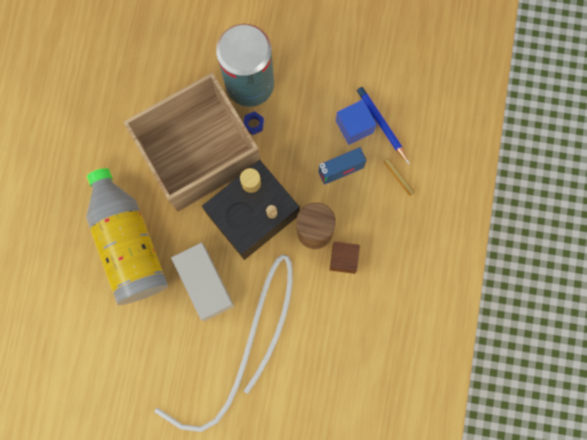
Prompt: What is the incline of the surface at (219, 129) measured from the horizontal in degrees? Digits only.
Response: 0

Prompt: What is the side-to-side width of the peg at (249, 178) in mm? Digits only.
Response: 23

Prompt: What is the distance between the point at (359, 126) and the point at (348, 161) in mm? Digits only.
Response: 51

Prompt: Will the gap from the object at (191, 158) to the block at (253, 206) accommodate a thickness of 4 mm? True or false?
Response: True

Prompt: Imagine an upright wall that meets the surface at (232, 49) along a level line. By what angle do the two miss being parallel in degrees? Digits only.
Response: 90

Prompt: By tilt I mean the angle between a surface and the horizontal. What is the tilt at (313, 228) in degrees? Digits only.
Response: 0

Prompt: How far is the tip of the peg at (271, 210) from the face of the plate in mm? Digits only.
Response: 19

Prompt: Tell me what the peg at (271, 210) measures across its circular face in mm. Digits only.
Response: 12

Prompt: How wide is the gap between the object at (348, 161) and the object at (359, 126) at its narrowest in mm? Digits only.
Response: 18

